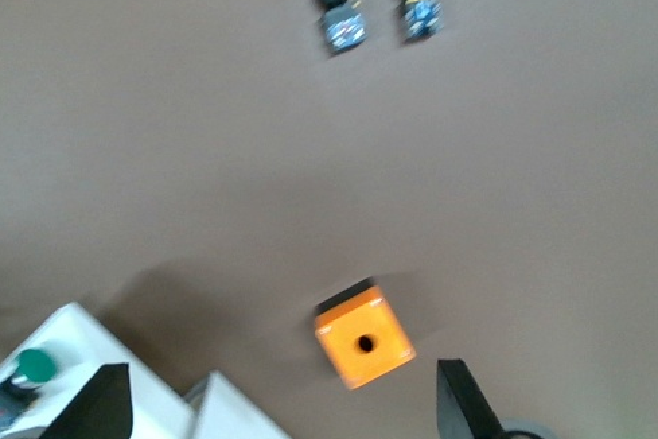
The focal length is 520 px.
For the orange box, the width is 7.9 cm.
